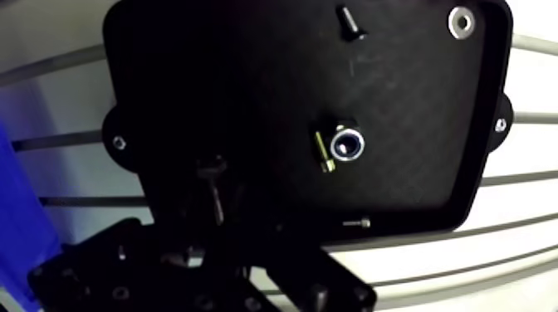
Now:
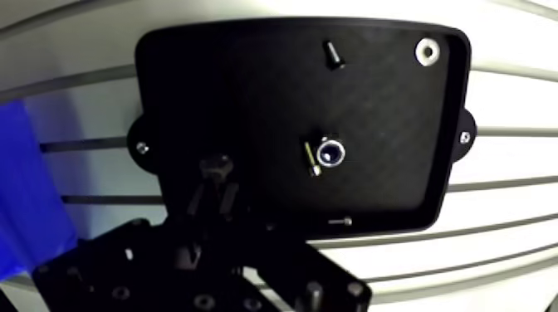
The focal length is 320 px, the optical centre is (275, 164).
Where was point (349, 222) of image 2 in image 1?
[368, 224]
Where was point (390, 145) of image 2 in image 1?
[417, 134]
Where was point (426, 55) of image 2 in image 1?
[460, 26]
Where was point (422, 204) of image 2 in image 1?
[449, 201]
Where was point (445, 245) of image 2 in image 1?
[469, 243]
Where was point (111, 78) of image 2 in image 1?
[81, 62]
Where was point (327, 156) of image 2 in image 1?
[343, 148]
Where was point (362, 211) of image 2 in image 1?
[382, 210]
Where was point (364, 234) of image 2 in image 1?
[383, 237]
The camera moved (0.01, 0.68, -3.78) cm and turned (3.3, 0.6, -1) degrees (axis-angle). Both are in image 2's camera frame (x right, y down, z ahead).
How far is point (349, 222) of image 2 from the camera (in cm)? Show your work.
In image 1: (368, 224)
Lens distortion: small
Corrected for the turn = (368, 224) rotated by (-3.3, -0.6, 1) degrees = (364, 245)
Shift in y = 245 - 222 = 23 px
Pixels from centre = 245 - 164 = 81 px
Depth = (focal length × move down - pixels from centre × move ahead) / shift = (320 × 0.68 - 81 × (-3.78)) / 23 = (217.6 - (-306.18)) / 23 = 523.78 / 23 = 22.8 cm
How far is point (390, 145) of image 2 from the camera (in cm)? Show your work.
In image 1: (417, 134)
Lens distortion: too large to triangulate
Estimated depth ≈ 20.5 cm
